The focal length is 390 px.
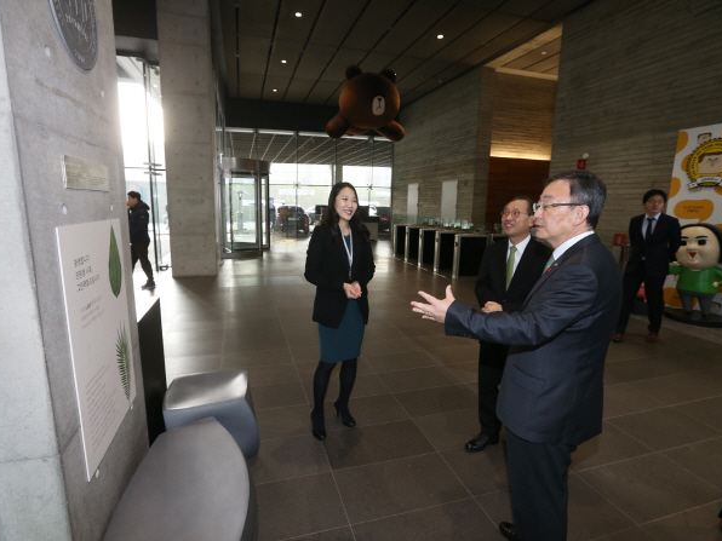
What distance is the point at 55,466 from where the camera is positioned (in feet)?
3.40

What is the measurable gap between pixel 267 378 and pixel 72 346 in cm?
266

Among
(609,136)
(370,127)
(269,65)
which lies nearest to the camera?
(370,127)

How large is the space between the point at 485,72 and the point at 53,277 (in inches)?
496

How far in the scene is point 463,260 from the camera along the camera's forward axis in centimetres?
933

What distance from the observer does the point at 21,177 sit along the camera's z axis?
91cm

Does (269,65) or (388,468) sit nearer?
(388,468)

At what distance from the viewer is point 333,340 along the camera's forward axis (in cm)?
260

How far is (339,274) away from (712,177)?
248 inches

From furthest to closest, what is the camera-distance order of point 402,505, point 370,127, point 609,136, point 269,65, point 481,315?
1. point 269,65
2. point 609,136
3. point 370,127
4. point 402,505
5. point 481,315

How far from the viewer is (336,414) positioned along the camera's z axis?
3060mm

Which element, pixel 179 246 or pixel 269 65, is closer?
pixel 179 246

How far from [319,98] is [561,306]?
15284 millimetres

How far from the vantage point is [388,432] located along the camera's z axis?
2.84 metres

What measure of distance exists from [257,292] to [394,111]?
4011mm

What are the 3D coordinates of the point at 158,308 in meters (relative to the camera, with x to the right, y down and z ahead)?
(-1.24, 0.23, 2.37)

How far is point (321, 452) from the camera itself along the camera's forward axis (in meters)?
2.61

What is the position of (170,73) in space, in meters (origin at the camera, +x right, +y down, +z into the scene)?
(-3.79, -3.91, 7.73)

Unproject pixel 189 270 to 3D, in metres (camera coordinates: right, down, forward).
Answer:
(-3.74, 0.00, 8.51)

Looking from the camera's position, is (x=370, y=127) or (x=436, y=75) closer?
(x=370, y=127)

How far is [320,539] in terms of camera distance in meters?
1.93

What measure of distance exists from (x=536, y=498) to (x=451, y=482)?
839 millimetres

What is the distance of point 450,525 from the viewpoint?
6.65ft
